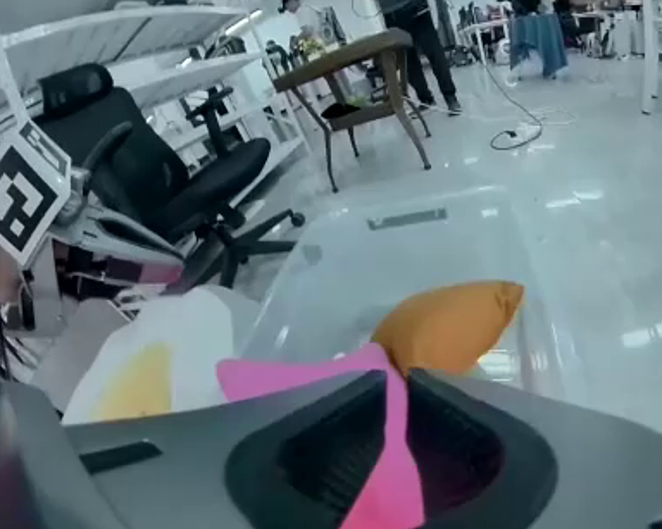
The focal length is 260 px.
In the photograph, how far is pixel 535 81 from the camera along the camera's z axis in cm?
170.7

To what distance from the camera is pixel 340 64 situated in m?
0.93

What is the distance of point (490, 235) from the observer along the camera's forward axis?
1.401ft

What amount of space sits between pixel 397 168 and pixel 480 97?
1.43 meters

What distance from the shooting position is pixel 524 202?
70.3 cm

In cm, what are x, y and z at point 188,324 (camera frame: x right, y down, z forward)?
(-34.5, 14.6, 62.5)

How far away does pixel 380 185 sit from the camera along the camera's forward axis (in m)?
1.27

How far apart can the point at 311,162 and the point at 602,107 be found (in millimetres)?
2213

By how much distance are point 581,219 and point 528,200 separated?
0.20 metres

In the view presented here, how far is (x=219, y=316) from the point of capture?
0.57 metres

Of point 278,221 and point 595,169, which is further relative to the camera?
point 278,221

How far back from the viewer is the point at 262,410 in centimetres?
7.6

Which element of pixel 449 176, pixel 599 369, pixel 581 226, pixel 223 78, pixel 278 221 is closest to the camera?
pixel 599 369

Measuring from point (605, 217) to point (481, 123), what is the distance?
1181 mm

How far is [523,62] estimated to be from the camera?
1775 mm

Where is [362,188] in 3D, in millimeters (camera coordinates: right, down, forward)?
(157, -395, 1322)

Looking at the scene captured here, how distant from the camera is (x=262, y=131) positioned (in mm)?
2703

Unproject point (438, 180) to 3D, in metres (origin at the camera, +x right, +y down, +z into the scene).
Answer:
(0.472, -0.380, 1.058)

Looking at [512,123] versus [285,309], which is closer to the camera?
[285,309]

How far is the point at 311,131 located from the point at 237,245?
7.337ft

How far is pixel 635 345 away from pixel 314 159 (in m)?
2.28

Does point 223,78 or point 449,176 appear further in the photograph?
point 223,78

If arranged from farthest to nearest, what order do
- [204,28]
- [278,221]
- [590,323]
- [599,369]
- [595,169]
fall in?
1. [204,28]
2. [278,221]
3. [595,169]
4. [590,323]
5. [599,369]
